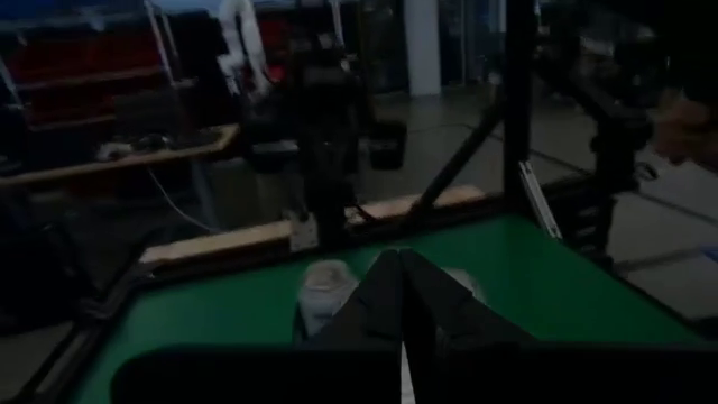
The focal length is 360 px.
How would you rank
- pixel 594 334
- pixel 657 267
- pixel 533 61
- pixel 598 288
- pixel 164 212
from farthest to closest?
pixel 164 212 > pixel 657 267 > pixel 533 61 > pixel 598 288 > pixel 594 334

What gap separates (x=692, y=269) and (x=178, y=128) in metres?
3.299

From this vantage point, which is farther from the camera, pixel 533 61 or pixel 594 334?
pixel 533 61

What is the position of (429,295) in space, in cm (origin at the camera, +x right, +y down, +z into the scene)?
(1.4, 1.9, 7.5)

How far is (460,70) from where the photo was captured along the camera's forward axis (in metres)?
4.893

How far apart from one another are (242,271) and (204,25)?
3209 millimetres

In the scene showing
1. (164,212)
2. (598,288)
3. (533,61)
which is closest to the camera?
(598,288)

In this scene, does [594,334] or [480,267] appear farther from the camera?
[480,267]

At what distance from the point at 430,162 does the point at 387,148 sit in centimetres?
303.6

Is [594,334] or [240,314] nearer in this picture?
[594,334]

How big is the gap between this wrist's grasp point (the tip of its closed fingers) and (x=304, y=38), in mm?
424

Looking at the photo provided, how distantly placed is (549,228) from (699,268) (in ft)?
5.353

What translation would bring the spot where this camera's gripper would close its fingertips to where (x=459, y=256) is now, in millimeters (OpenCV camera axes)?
(155, 66, 504)

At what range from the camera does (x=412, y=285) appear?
3.21 inches

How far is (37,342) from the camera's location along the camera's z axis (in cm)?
200.4

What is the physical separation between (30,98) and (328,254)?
3.783 metres

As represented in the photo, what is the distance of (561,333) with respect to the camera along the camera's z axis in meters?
0.431

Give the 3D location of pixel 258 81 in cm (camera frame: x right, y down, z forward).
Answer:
(-73.1, -88.3, 257.0)

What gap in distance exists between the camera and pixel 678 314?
1.418 ft

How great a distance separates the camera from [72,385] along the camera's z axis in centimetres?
45.6

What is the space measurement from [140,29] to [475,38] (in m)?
3.853

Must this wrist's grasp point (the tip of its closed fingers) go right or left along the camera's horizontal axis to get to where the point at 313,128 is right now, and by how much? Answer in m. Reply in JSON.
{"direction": "left", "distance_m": 0.065}

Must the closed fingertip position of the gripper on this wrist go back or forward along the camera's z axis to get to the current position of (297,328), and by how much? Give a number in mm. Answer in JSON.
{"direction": "forward", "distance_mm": 323}

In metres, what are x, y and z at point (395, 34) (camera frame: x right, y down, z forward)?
(0.433, -2.197, 4.637)

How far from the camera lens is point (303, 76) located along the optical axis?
41.3cm

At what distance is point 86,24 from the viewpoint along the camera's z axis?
3075mm

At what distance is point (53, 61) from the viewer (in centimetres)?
308.1
